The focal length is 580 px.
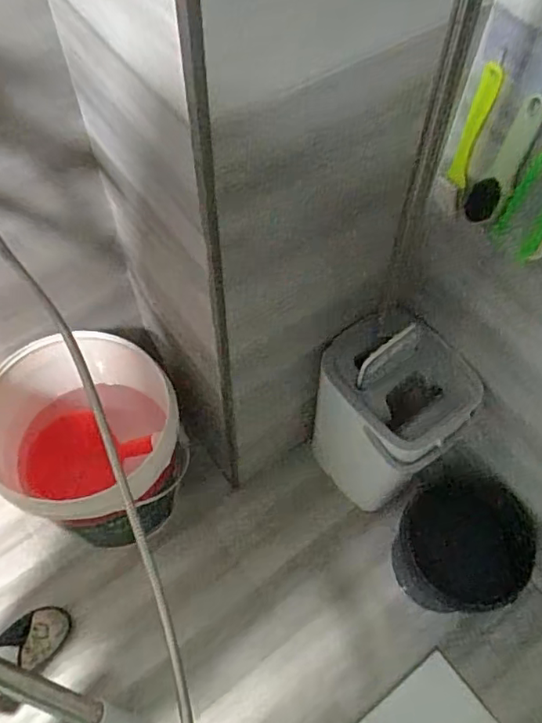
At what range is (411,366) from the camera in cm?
101.0

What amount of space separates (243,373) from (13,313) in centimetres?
41.5

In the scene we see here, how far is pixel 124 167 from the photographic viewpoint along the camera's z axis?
2.504 feet

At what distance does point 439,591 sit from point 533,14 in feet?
3.23

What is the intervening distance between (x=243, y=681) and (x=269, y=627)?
0.360 ft

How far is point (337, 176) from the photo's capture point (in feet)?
2.44

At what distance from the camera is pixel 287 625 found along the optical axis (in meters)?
1.12

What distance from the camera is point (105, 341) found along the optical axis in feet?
3.34

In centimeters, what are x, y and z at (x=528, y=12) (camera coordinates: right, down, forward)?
(26.0, -35.2, 59.5)

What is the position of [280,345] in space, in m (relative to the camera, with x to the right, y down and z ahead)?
(0.018, -0.029, 1.060)

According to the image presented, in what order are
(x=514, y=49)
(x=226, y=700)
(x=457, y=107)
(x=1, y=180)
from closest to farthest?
(x=514, y=49)
(x=457, y=107)
(x=1, y=180)
(x=226, y=700)

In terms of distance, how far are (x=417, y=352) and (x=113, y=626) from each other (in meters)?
0.78

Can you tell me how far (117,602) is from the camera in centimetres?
112.0

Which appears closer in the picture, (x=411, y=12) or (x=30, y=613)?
(x=411, y=12)

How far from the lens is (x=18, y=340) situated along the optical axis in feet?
3.20

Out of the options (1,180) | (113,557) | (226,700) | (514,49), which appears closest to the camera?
(514,49)

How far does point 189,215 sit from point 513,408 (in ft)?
2.15

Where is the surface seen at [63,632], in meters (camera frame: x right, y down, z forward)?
(-0.397, 0.518, 1.081)

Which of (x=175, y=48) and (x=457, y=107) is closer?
(x=175, y=48)

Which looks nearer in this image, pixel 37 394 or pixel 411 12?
pixel 411 12

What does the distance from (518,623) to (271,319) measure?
0.76m

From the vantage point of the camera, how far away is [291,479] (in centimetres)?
124.1

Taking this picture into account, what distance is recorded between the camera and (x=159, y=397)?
46.06 inches
